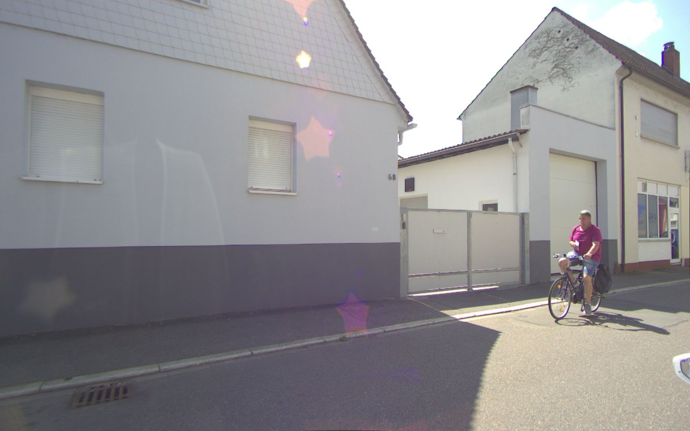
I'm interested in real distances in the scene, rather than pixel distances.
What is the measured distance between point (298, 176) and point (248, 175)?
891mm

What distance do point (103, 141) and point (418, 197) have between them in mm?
10872

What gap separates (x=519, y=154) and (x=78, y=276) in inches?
403

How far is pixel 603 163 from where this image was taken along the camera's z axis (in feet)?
39.4

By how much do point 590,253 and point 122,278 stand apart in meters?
7.65

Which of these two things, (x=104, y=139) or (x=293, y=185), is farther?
(x=293, y=185)

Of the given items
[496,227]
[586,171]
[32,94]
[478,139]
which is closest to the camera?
[32,94]

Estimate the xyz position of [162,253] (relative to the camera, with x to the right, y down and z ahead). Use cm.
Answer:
(-284, 52, 543)

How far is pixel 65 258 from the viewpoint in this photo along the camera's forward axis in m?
4.83

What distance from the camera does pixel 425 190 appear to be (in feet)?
43.3

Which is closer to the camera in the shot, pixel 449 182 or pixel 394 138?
pixel 394 138

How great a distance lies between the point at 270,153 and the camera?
6501 mm

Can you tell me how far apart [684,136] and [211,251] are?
2028cm

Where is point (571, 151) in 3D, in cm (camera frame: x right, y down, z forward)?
(701, -200, 1106)

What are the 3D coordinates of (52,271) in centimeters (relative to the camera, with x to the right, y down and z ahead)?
(-400, 70, 480)

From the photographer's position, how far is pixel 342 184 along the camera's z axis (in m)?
6.97

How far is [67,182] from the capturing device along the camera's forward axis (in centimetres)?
486

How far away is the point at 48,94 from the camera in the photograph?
16.4ft

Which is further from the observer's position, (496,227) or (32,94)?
(496,227)

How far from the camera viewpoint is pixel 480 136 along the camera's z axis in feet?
34.5

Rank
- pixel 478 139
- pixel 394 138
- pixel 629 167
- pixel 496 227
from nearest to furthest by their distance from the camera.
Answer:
pixel 394 138 → pixel 496 227 → pixel 478 139 → pixel 629 167

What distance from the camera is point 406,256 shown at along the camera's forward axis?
783cm

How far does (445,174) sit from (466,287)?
4806 mm
